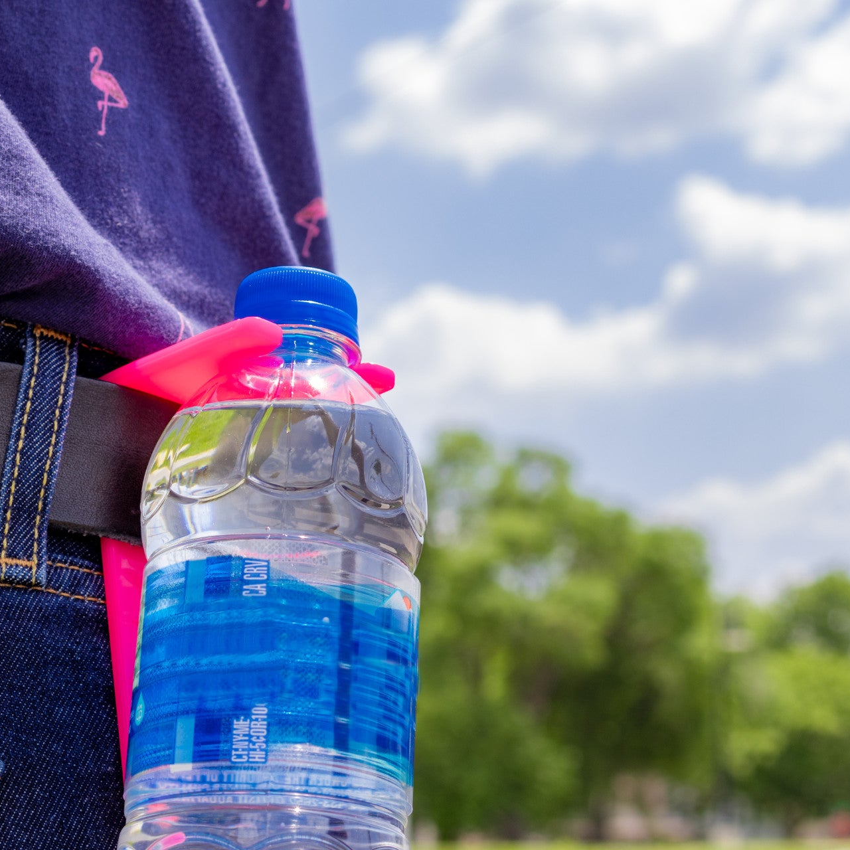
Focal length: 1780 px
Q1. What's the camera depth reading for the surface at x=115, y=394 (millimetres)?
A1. 437

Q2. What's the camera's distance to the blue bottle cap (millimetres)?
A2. 444

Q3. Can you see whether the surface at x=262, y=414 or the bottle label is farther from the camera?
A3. surface at x=262, y=414

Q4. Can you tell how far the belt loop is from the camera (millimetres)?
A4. 418

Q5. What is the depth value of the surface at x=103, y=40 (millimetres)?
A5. 473

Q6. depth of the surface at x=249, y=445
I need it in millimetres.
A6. 486

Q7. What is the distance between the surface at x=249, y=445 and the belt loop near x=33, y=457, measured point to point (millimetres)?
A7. 80

